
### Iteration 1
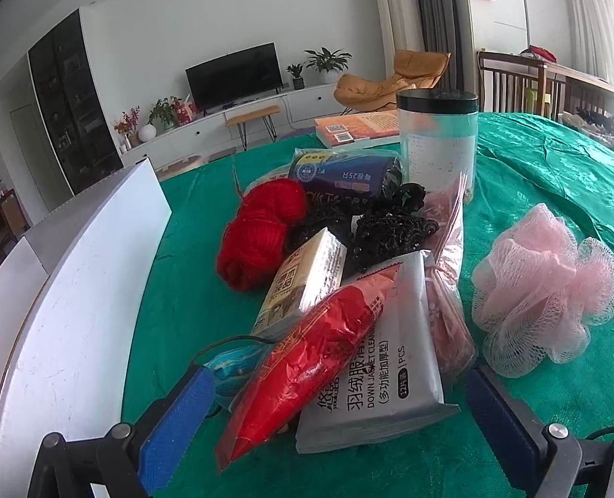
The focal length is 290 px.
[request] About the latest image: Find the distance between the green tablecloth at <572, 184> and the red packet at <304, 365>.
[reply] 0.438m
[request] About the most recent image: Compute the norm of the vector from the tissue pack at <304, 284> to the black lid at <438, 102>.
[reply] 0.205m

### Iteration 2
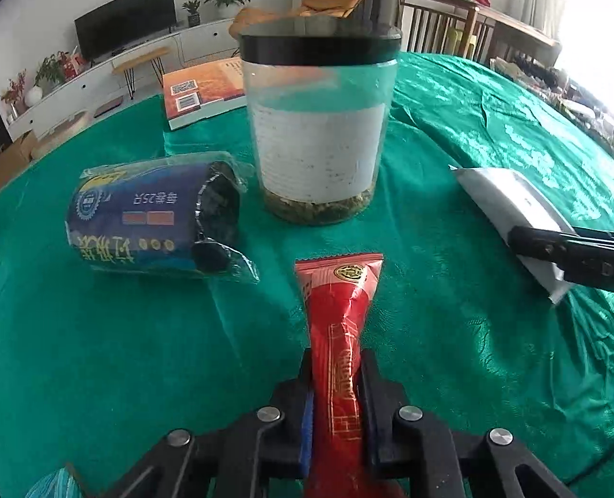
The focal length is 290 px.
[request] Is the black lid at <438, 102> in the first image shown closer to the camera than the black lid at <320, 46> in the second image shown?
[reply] No
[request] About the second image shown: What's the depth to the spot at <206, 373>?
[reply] 0.135m
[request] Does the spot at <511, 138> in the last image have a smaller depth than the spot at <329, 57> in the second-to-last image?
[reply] Yes
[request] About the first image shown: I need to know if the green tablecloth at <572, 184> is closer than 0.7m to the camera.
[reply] Yes
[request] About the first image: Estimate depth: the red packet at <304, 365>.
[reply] 0.127m
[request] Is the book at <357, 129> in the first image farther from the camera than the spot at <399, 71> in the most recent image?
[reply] Yes
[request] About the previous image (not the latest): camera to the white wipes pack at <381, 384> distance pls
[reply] 0.125m
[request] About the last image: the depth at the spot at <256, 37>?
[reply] 0.111m
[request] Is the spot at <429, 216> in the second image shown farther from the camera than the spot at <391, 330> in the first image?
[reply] Yes
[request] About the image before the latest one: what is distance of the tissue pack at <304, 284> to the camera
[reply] 0.167m
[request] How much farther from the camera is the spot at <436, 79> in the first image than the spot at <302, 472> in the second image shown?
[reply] 1.787m
